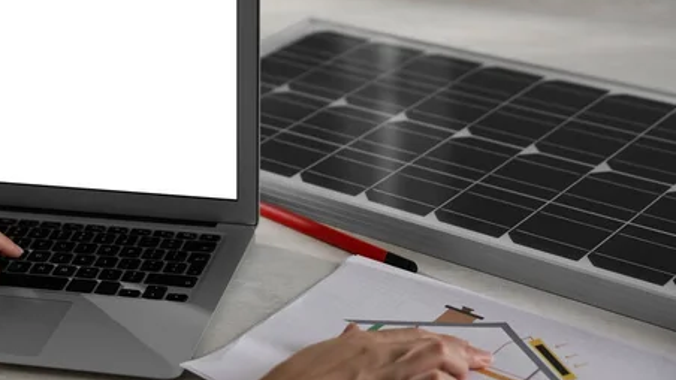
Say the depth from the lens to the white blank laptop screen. 5.5ft.
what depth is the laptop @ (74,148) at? 5.6ft.
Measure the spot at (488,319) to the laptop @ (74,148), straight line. 1.3ft.
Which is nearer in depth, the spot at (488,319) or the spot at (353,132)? The spot at (488,319).
